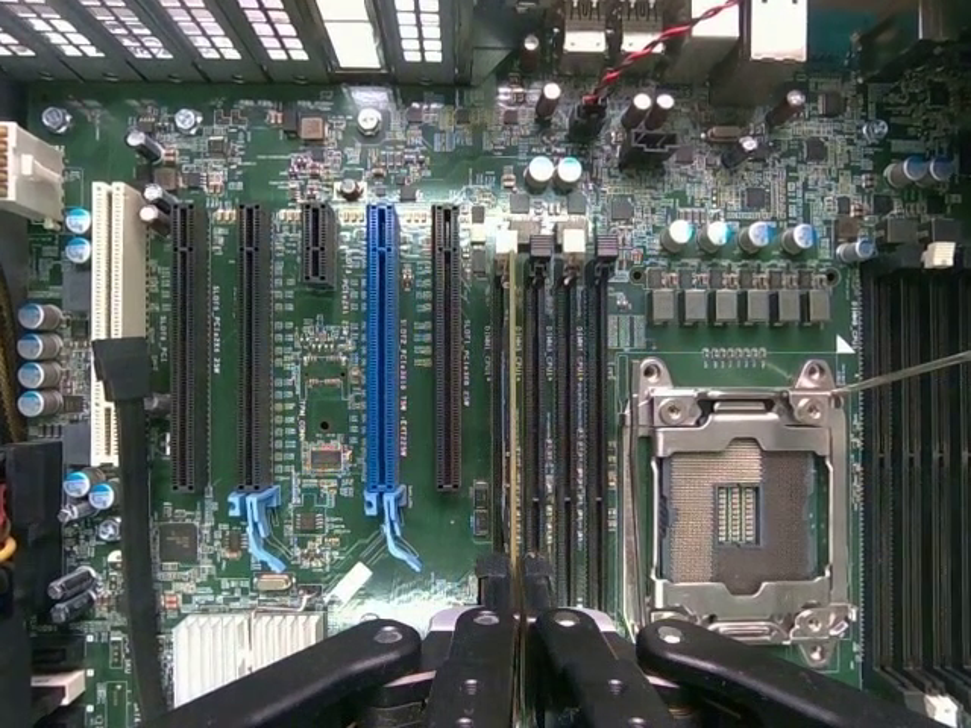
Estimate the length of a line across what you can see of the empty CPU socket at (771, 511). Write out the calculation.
True size ≈ 6.8 cm
Edge pixels: (650, 516), (847, 508)
Size in pixels = √((847 - 650)² + (516 - 508)²) = 197 px
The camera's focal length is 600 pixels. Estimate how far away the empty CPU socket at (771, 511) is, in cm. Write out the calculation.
Distance from the camera = focal length × true size / size in pixels = 600 × 6.8 / 197 = 20.7 cm
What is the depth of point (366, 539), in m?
0.193
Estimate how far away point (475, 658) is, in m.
0.094
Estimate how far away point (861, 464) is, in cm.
19.9
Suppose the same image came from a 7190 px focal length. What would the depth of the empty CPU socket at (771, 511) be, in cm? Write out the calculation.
Distance from the camera = focal length × true size / size in pixels = 7190 × 6.8 / 197 = 248.2 cm
